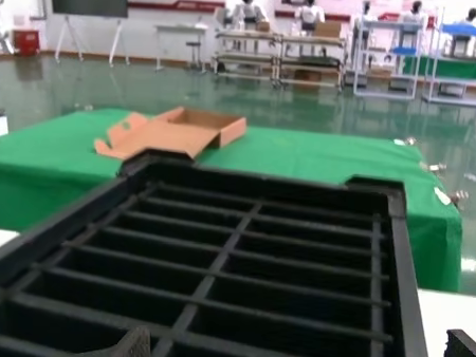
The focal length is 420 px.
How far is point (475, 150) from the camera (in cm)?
353.0
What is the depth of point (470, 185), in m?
2.81
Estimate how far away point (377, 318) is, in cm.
31.0
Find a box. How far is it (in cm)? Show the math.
Location: (186, 131)
Edge pixels: (106, 134), (244, 130)
Span in pixels = sqrt((244 - 106)^2 + (134 - 130)^2) = 138 px
Actual span ≈ 41.5 cm
Depth = focal length * actual span / span in pixels = 420 * 41.5 / 138 = 126.3 cm
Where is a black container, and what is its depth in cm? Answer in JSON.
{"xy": [271, 285], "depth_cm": 33.9}
